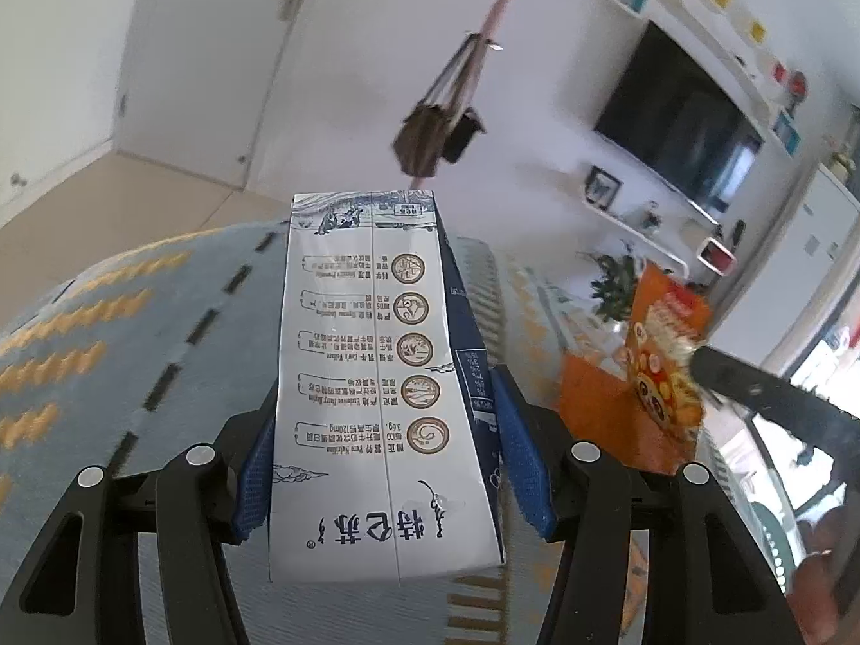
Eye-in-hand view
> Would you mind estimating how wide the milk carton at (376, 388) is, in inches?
In reality, the milk carton at (376, 388) is 2.3 inches wide.
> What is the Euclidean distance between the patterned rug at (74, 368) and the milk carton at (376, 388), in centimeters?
The 3D distance between the patterned rug at (74, 368) and the milk carton at (376, 388) comes to 13.4 centimeters.
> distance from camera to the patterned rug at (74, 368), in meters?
From the lens, the patterned rug at (74, 368) is about 0.124 meters away.
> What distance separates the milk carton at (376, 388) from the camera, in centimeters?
In camera coordinates, the milk carton at (376, 388) has a depth of 10.1 centimeters.
